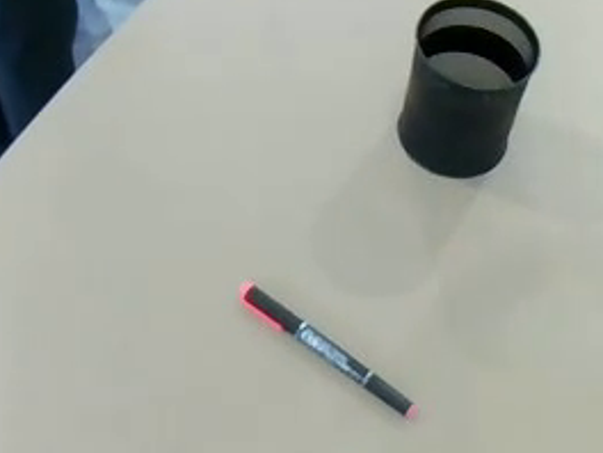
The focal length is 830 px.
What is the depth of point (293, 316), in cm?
52.5
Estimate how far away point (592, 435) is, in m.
0.510
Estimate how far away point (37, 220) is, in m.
0.556
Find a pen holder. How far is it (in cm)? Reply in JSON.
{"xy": [476, 56], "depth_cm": 55.7}
